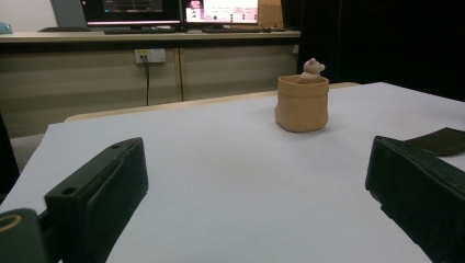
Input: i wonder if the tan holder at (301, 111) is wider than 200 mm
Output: no
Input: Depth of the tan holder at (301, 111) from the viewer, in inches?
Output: 14.2
